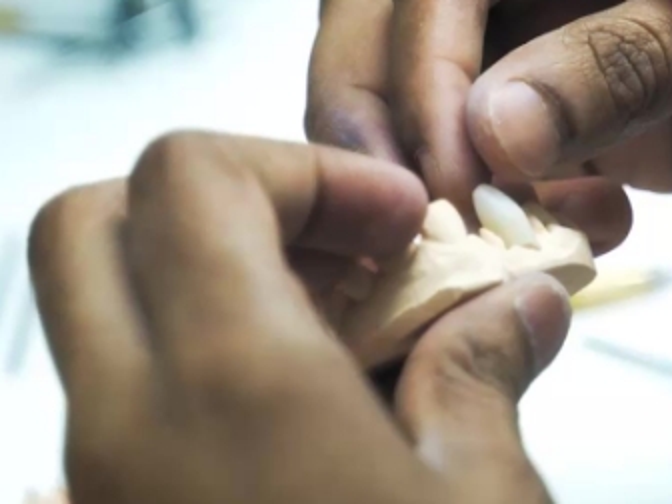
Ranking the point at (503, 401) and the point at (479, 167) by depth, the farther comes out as the point at (479, 167).
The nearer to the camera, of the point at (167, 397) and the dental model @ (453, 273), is the point at (167, 397).
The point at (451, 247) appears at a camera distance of 29.6cm.
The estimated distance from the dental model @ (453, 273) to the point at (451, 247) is 0.7cm.
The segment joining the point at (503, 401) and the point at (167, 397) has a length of 5.3cm.
